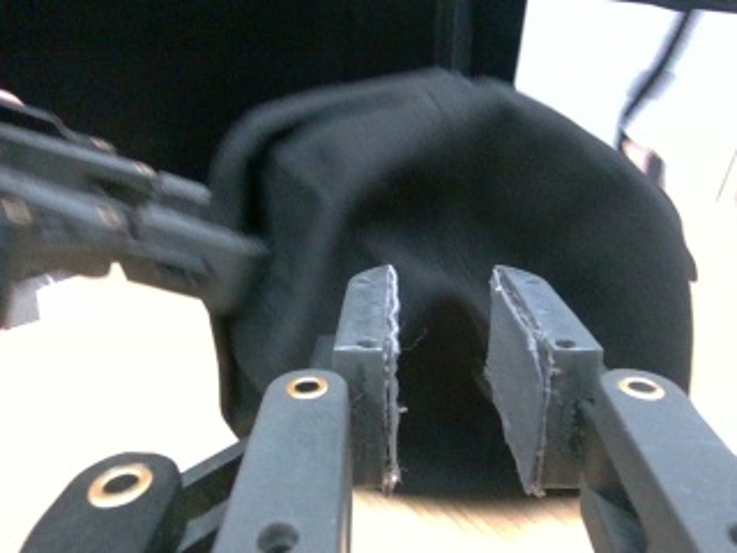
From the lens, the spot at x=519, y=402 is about 85 millimetres away.
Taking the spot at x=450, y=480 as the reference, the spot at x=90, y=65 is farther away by 411 millimetres.
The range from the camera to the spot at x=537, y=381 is 76 millimetres.
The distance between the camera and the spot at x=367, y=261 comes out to 155 millimetres.
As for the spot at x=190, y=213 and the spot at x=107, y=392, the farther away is the spot at x=107, y=392.
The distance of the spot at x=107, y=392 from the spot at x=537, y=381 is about 288 millimetres.
